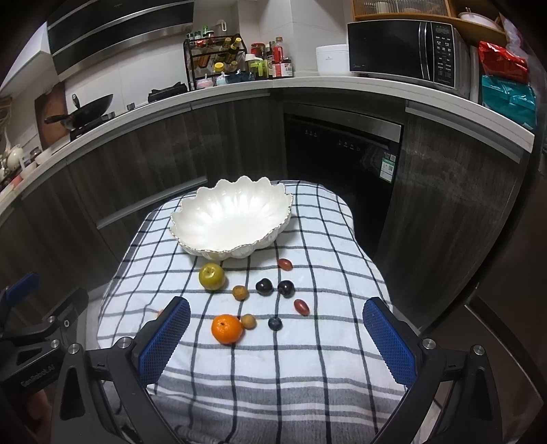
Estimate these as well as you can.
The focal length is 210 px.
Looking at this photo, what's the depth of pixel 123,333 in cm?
In camera coordinates, pixel 123,333 has a depth of 28.2cm.
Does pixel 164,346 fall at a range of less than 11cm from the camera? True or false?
true
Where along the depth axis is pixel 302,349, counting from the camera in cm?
Measured from the camera, pixel 302,349 is 26.6cm away.
